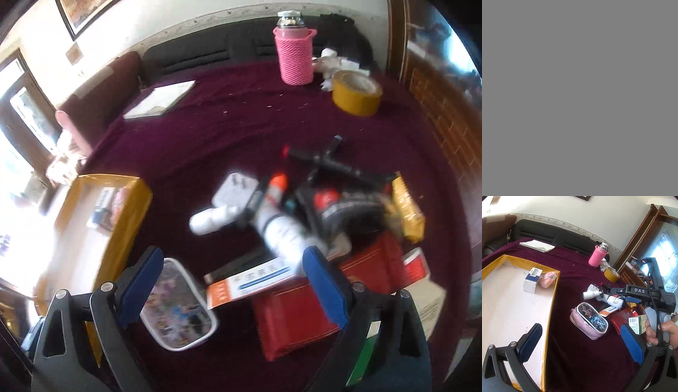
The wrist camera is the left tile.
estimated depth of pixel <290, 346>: 5 in.
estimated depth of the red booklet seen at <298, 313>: 5 in.
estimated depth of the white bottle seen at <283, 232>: 6 in.
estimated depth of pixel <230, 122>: 13 in.
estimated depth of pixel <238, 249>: 8 in.
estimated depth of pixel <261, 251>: 7 in.
